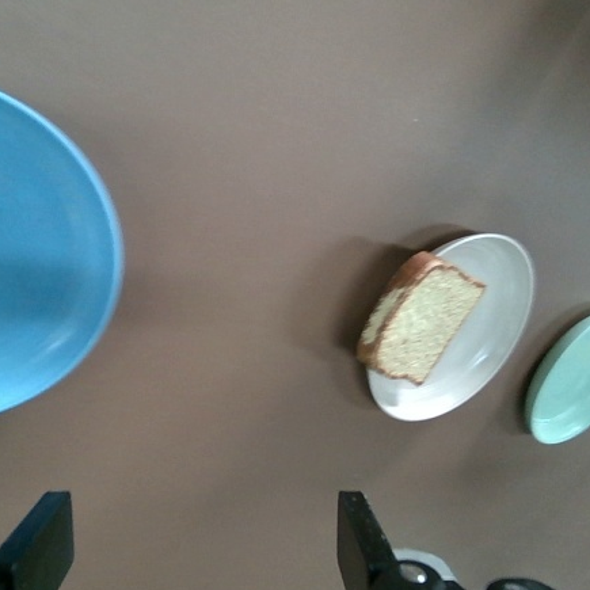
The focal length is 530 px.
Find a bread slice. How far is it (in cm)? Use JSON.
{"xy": [426, 303], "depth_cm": 42.1}
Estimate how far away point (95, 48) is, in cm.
28.4
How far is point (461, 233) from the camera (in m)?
0.473
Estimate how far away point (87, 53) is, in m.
0.283
